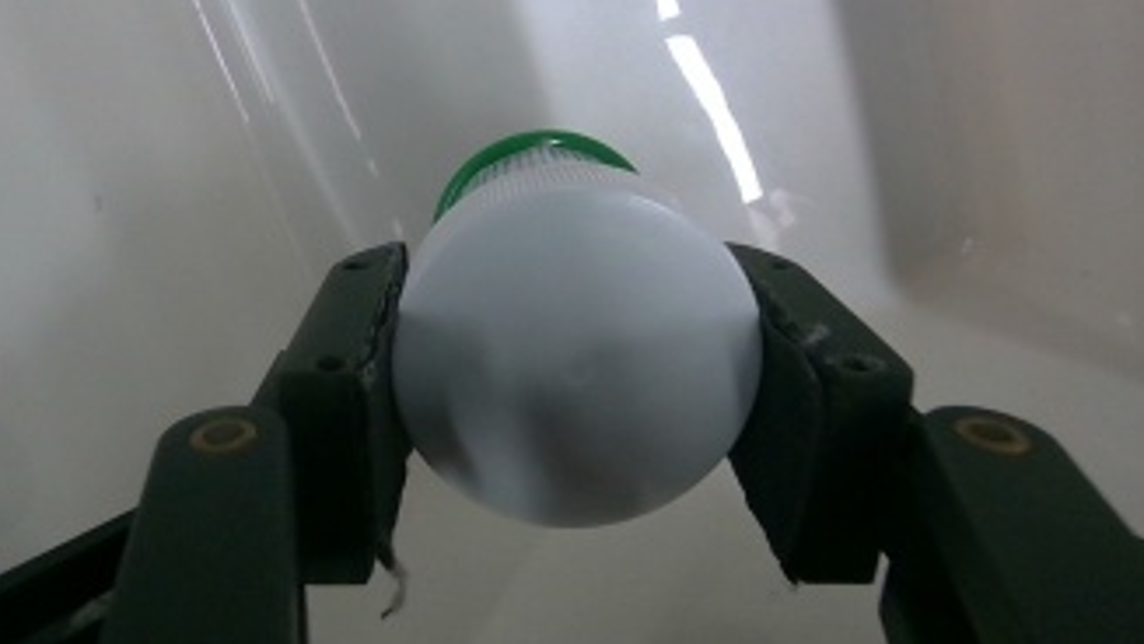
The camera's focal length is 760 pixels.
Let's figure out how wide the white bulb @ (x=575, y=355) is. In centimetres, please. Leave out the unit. 4.1
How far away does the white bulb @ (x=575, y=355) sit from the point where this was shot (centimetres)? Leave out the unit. 8.3
